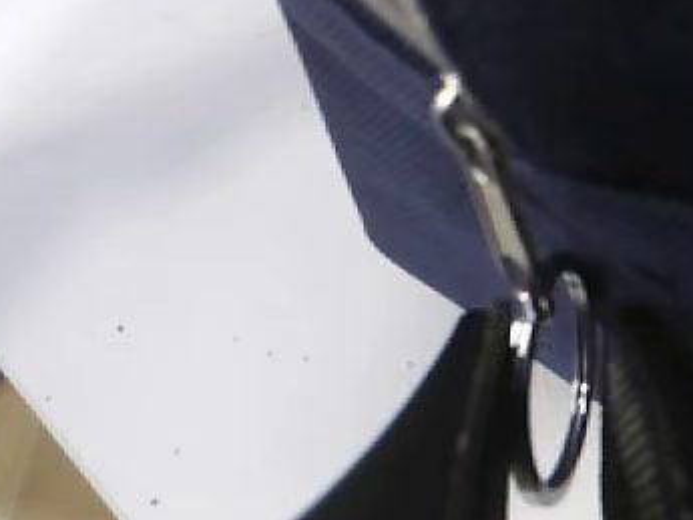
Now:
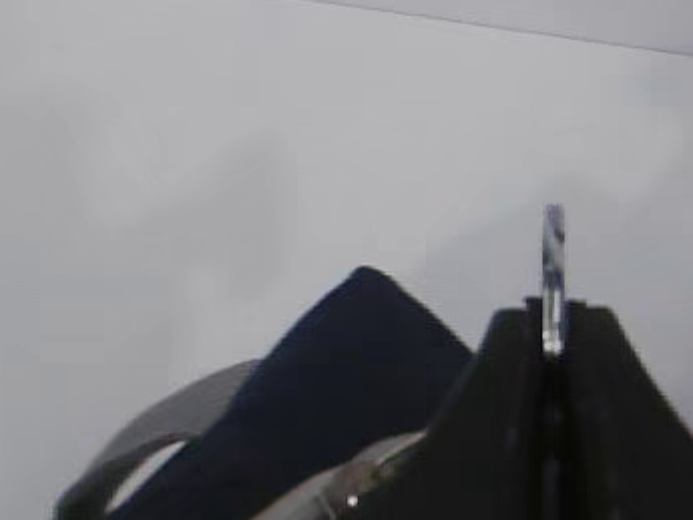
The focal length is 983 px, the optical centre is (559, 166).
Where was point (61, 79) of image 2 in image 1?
out of view
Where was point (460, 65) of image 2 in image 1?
out of view
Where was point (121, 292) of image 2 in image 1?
out of view
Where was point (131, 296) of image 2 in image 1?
out of view
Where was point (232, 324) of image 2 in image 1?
out of view
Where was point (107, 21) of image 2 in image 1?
out of view
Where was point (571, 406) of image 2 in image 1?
on the gripper
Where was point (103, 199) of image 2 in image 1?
out of view
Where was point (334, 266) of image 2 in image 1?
out of view
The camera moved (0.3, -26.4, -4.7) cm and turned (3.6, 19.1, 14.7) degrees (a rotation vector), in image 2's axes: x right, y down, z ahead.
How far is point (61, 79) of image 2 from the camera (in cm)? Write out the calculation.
Match in image 1: out of view, so can't triangulate
Depth ≈ 60.0 cm
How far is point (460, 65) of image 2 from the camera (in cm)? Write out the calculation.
Match in image 1: out of view, so can't triangulate
Depth ≈ 55.9 cm
